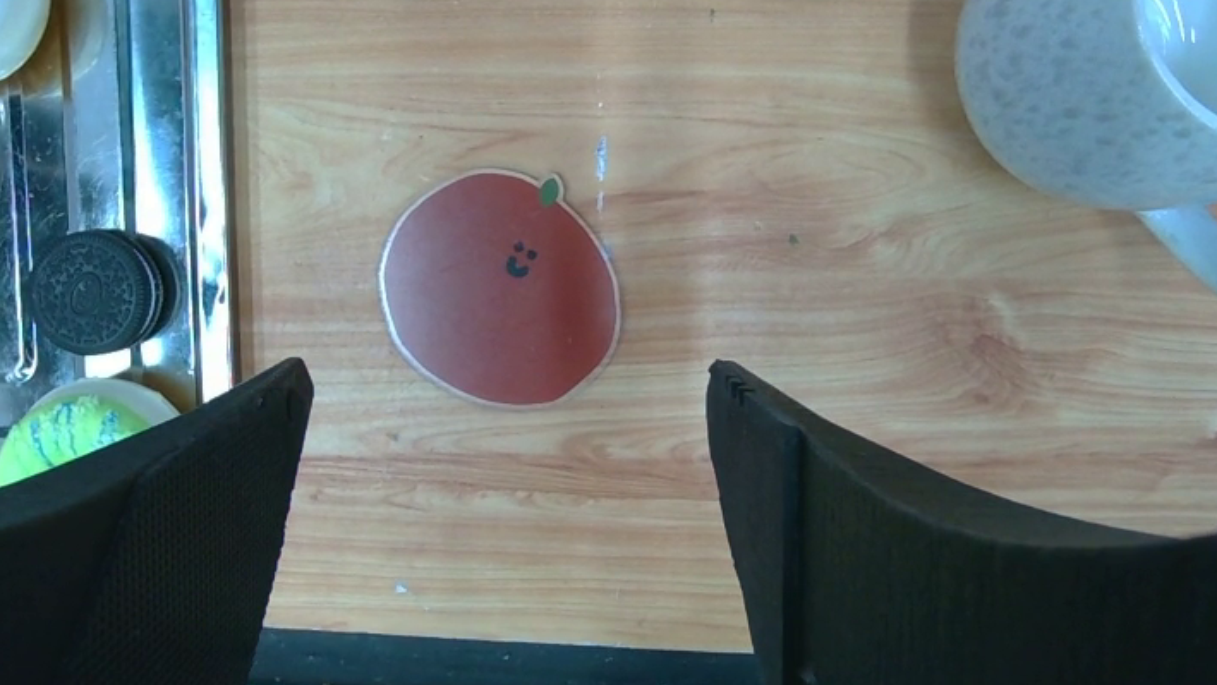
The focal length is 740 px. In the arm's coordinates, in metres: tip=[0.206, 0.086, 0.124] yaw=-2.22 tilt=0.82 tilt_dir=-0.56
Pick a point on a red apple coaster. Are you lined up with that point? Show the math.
Red apple coaster: pixel (498, 280)
Going straight down, the gripper lands at: (551, 325)
Offset right in the image: about -0.018 m
Offset up in the image: about 0.016 m
Image right, in the arm's axes = (cos(yaw), sin(yaw)) = (cos(-2.22), sin(-2.22)) = (-0.605, -0.797)
Image up, in the arm's axes = (-sin(yaw), cos(yaw)) = (0.797, -0.605)
Move = offset right * image right + offset up * image up = -0.018 * (-0.605, -0.797) + 0.016 * (0.797, -0.605) = (0.024, 0.005) m
Goal = tip + move = (0.206, 0.086) + (0.024, 0.005) = (0.230, 0.091) m
Distance to move = sqrt(0.024^2 + 0.005^2) = 0.025 m
Lined up (within 0.02 m)? 0.025 >= 0.02, so no
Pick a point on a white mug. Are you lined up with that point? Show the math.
White mug: pixel (1114, 45)
Going straight down, the gripper lands at: (551, 325)
Offset right in the image: about 0.134 m
Offset up in the image: about 0.074 m
Image right, in the arm's axes = (cos(yaw), sin(yaw)) = (cos(-2.22), sin(-2.22)) = (-0.605, -0.797)
Image up, in the arm's axes = (-sin(yaw), cos(yaw)) = (0.797, -0.605)
Move = offset right * image right + offset up * image up = 0.134 * (-0.605, -0.797) + 0.074 * (0.797, -0.605) = (-0.022, -0.152) m
Goal = tip + move = (0.206, 0.086) + (-0.022, -0.152) = (0.184, -0.066) m
Distance to move = sqrt((-0.022)^2 + (-0.152)^2) = 0.154 m
Lined up (within 0.02 m)? 0.154 >= 0.02, so no
